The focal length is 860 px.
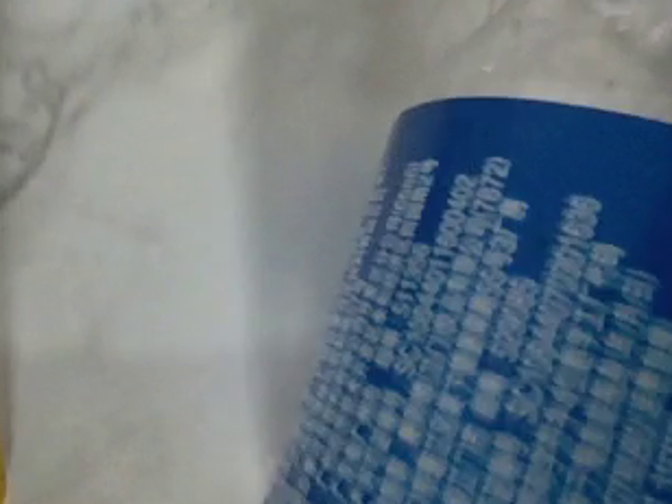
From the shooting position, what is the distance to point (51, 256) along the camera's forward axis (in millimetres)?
100

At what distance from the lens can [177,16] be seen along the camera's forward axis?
0.100 meters

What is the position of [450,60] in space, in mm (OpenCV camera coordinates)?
(15, -24, 107)

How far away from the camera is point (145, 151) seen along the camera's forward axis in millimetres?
101

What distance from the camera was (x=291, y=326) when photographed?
105mm

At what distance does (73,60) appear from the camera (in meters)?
0.098

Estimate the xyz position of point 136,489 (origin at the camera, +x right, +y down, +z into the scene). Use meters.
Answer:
(-0.023, 0.027, 0.103)

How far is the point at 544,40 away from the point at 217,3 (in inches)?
1.59

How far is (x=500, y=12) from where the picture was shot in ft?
0.352

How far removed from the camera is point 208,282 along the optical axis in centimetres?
10.3

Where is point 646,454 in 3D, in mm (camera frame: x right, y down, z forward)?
(22, 14, 58)

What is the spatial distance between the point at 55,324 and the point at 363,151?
0.041 m

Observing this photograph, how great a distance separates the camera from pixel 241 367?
0.343 ft

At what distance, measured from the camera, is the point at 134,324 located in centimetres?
10.2

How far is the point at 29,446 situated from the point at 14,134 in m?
0.035
